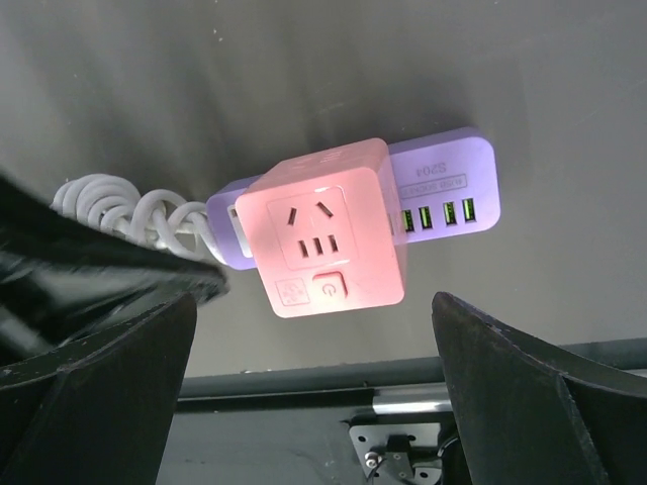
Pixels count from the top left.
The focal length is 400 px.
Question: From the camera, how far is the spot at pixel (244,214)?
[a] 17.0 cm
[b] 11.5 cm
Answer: [a] 17.0 cm

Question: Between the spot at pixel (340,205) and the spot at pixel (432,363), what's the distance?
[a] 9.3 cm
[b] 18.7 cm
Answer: [b] 18.7 cm

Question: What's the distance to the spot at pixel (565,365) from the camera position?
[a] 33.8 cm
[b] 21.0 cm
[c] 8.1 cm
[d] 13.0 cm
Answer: [c] 8.1 cm

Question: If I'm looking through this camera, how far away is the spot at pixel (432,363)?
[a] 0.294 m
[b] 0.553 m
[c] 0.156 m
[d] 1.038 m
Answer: [a] 0.294 m

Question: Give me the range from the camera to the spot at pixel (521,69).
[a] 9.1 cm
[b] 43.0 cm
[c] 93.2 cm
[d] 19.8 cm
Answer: [d] 19.8 cm

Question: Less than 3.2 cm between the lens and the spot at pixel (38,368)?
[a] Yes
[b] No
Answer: [b] No

